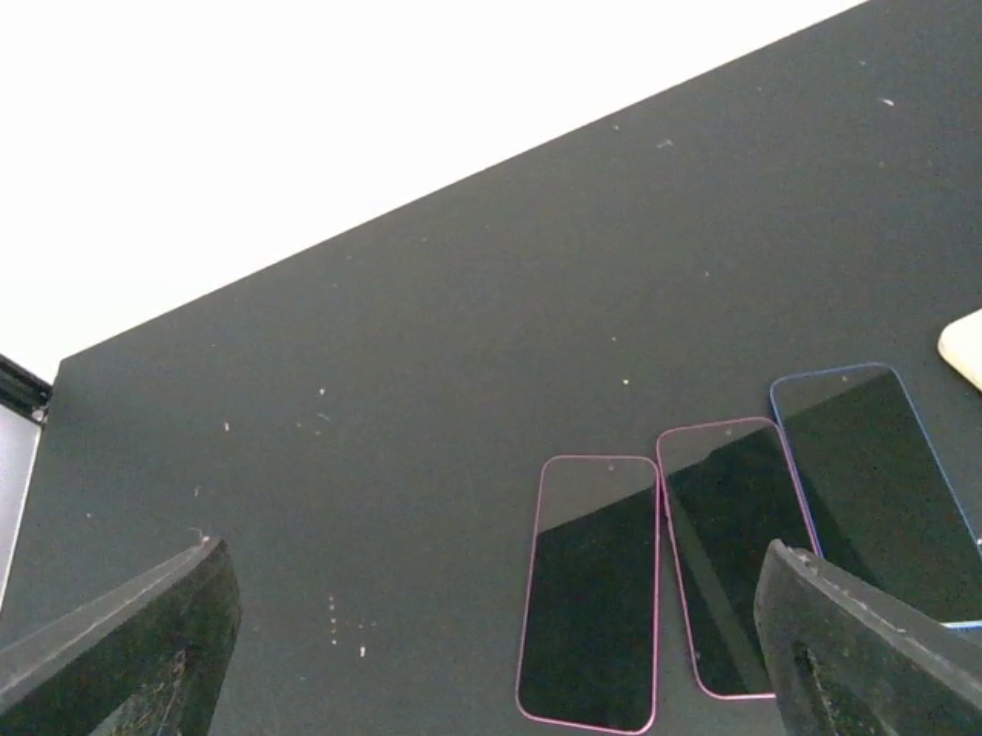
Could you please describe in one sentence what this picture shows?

Two gripper fingers reach over a dark, speckled surface on which three thin, dark, phone-like slabs lie side by side, two with pink rims and one with a blue rim, with part of a pale object at the right edge.

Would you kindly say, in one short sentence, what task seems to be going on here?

The gripper seems to be handling or arranging phone-like items on a dark surface, though the exact task isn't clear.

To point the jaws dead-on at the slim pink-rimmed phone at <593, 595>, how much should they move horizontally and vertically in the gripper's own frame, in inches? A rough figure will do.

right by 2; down by 7

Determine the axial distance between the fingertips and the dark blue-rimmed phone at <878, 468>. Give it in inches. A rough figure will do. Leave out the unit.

8

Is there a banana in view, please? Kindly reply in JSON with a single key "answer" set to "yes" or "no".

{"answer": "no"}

